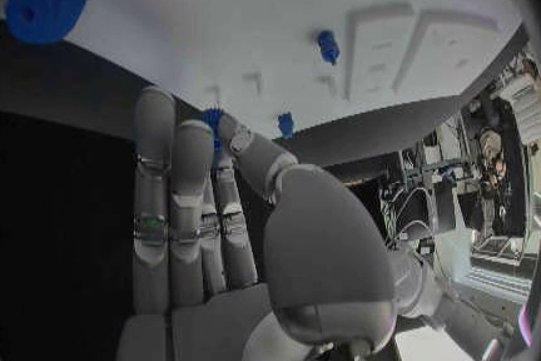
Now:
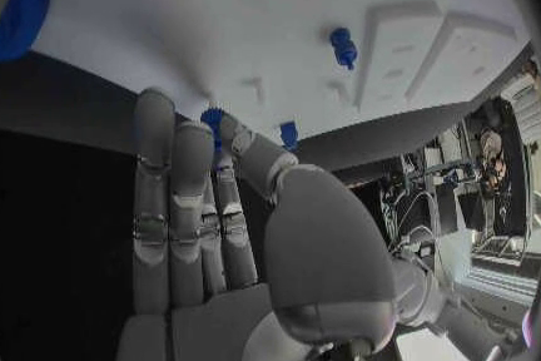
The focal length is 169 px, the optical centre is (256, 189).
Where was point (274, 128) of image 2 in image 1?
[273, 118]
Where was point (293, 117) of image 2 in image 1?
[289, 108]
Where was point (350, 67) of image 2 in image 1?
[333, 63]
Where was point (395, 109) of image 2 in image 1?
[384, 102]
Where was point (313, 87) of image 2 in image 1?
[305, 81]
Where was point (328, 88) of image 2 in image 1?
[319, 82]
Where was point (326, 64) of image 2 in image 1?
[314, 61]
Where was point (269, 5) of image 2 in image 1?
[264, 14]
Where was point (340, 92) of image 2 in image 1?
[329, 85]
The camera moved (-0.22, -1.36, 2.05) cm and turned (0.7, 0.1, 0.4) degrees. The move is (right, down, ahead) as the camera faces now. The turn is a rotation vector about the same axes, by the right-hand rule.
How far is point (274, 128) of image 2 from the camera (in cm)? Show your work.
Match in image 1: (273, 118)
Lens distortion: too large to triangulate
Depth by eye: about 20.4 cm
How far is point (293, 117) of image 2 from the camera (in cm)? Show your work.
Match in image 1: (289, 108)
Lens distortion: too large to triangulate
Depth by eye: about 18.2 cm
